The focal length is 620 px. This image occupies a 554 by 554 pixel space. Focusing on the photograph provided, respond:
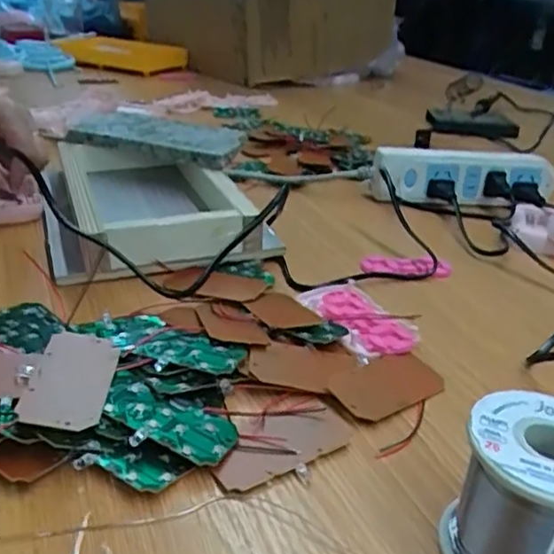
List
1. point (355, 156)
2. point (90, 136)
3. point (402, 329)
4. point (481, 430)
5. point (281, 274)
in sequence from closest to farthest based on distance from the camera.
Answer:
point (481, 430), point (402, 329), point (281, 274), point (90, 136), point (355, 156)

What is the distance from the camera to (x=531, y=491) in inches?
8.64

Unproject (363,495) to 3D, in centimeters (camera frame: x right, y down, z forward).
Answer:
(4.1, 10.4, 29.4)

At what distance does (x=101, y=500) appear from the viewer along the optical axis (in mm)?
280

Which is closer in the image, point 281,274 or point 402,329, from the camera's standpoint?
point 402,329

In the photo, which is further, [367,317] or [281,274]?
[281,274]

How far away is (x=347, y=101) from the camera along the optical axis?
136.0 cm

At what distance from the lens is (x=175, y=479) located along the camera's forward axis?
0.290 meters

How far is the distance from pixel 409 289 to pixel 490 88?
0.760 metres

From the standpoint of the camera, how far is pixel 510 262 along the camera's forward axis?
21.24 inches

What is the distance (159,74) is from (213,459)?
1215 mm

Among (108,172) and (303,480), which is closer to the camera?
(303,480)

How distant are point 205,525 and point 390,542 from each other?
8.1 cm

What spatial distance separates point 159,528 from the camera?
0.877 ft

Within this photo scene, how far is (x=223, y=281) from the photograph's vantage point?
1.551 ft

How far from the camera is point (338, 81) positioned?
1330 mm

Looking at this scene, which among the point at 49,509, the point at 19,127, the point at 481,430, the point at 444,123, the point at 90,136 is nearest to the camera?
the point at 481,430

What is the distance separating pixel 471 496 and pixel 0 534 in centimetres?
19.6

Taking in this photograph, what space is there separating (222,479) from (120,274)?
21.6 cm

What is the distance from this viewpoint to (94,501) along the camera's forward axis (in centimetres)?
27.9

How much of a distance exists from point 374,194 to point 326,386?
0.373 meters

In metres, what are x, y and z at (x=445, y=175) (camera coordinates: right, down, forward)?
(0.180, -0.109, 0.658)

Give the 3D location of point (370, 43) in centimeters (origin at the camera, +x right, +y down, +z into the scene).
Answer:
(20.1, -50.3, 133.2)
